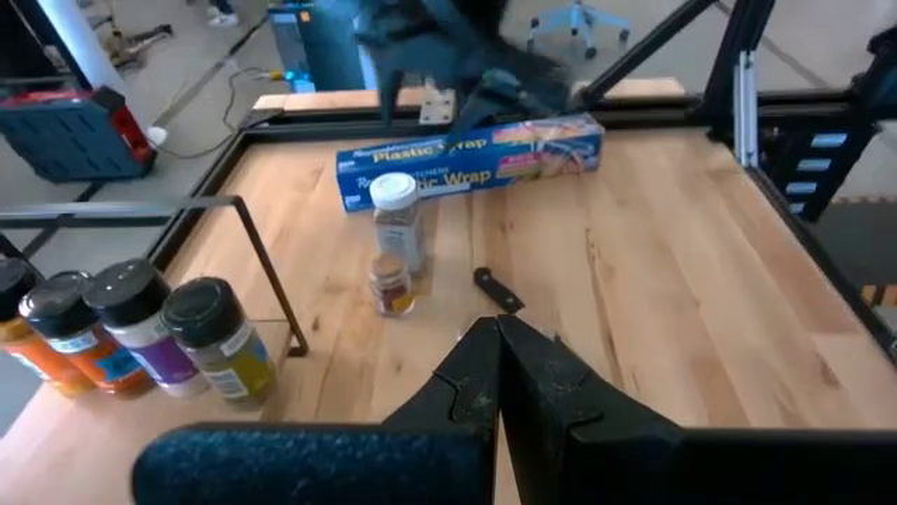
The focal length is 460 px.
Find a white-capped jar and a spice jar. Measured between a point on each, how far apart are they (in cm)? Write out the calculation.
White-capped jar: at (394, 187), depth: about 43.4 cm
Spice jar: at (203, 317), depth: about 27.8 cm
Offset in the image plane: about 14.3 cm
Depth offset = 43.4 - 27.8 = 15.6 cm
Straight-line distance = sqrt(offset in the image plane^2 + depth offset^2) = sqrt(14.3^2 + 15.6^2) = 21.2 cm
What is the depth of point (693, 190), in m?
0.574
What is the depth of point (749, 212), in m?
0.536
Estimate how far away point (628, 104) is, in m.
0.713
